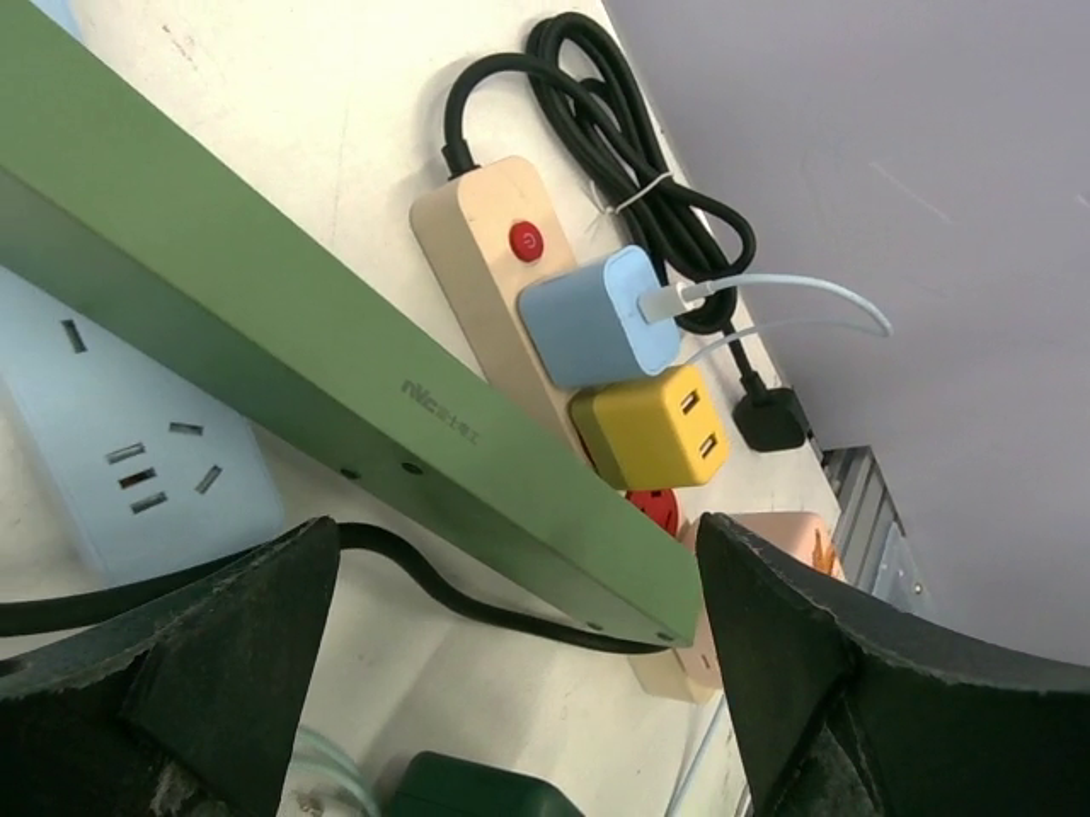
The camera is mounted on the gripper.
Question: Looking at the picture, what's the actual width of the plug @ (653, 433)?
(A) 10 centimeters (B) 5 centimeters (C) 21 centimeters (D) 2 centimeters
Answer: B

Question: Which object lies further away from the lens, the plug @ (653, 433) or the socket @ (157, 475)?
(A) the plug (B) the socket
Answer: A

